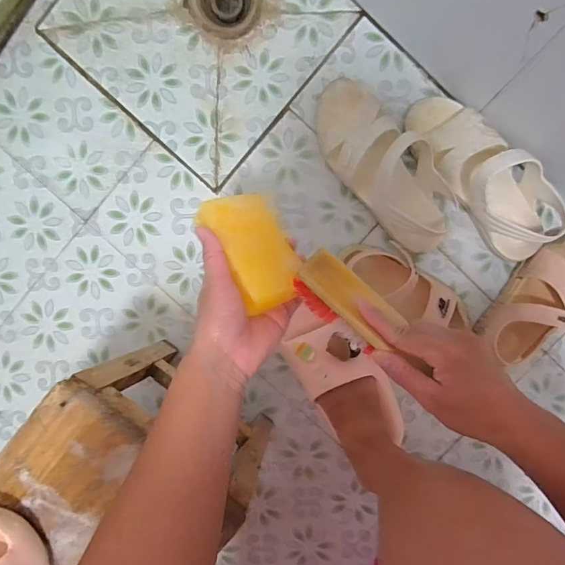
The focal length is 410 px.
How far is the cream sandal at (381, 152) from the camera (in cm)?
52.0
